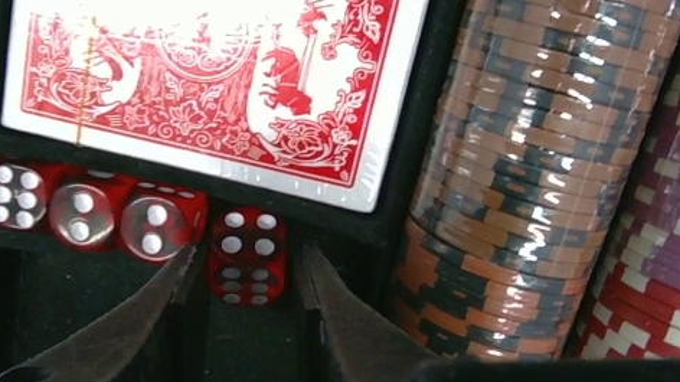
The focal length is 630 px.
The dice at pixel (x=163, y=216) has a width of 1.9 cm.
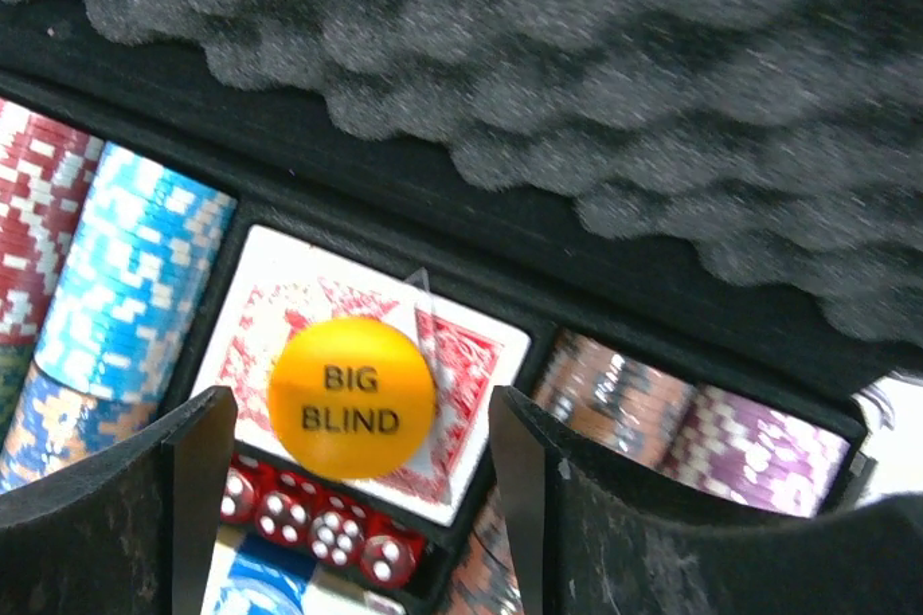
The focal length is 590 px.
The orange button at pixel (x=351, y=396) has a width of 4.8 cm.
